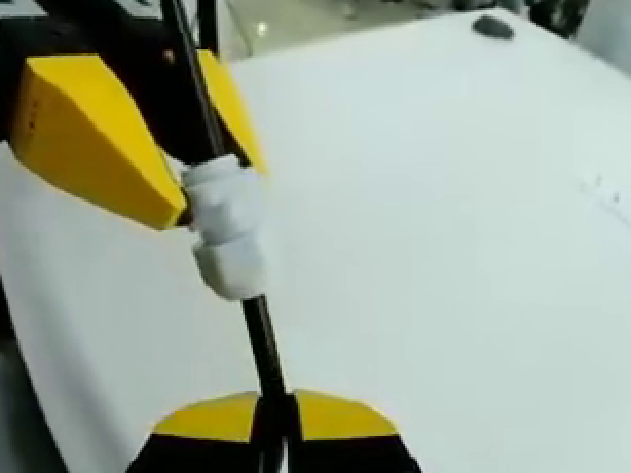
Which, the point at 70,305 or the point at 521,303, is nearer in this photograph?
the point at 70,305

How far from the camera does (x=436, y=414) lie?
271mm

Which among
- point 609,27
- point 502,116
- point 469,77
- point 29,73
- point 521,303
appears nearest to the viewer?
point 29,73

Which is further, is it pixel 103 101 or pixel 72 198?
pixel 72 198

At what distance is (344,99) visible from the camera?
53.5 cm

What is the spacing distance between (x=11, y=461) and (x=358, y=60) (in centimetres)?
64.9

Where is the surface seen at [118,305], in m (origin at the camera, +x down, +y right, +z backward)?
(0.055, -0.146, -0.300)

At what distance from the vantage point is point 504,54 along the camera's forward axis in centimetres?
73.5

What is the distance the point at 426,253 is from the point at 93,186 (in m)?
0.319

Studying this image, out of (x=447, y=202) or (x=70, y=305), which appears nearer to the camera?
(x=70, y=305)

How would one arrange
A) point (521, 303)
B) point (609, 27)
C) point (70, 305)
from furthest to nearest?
point (609, 27), point (521, 303), point (70, 305)

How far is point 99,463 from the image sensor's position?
0.219 m

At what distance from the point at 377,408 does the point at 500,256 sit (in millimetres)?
189

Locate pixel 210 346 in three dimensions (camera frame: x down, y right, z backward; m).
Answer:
(0.078, -0.071, -0.290)

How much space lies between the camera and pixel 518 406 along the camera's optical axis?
0.908 ft

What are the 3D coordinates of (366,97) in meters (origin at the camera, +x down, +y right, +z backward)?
(-0.179, 0.070, -0.546)

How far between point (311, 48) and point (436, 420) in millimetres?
569

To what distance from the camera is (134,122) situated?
8.6 centimetres

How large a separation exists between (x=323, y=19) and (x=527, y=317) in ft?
9.760

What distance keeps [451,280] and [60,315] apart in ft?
1.021

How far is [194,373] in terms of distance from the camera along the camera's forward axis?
0.274 meters

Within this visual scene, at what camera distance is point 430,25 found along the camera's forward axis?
0.789 m

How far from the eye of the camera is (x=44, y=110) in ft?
0.256
